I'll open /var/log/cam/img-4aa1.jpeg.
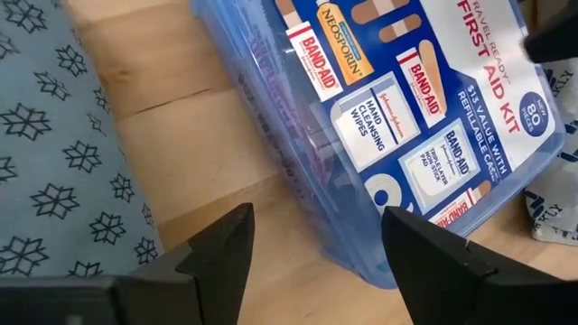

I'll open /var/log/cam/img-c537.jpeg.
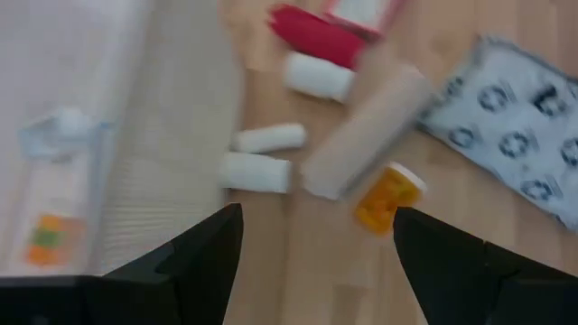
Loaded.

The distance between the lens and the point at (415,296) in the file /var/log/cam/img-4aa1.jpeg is 82 millimeters.
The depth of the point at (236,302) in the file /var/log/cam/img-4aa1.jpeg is 84 millimeters.
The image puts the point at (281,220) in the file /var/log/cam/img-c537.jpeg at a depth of 333 millimeters.
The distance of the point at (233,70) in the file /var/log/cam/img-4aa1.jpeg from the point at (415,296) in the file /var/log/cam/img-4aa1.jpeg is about 106 millimeters.
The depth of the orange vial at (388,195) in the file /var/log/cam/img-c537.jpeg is 300 millimeters.
